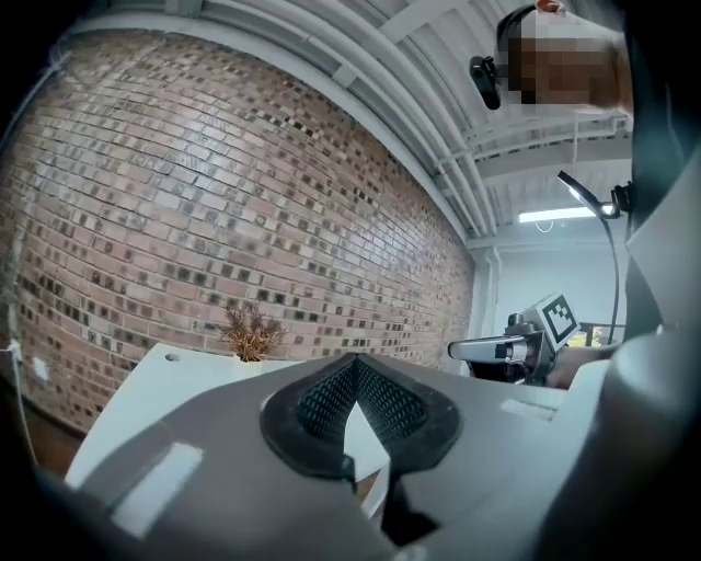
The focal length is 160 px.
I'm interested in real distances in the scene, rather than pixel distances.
line length point column 317, row 347 to point column 408, row 180 - 1.51 m
distance from camera to point column 390, row 352 - 1.19 m
further back: point column 367, row 206 or point column 482, row 212 - Point column 482, row 212
camera depth of point column 317, row 347 - 0.81 m
camera depth of point column 451, row 233 - 1.99 m
range point column 395, row 274 to point column 390, row 352 - 0.60 m
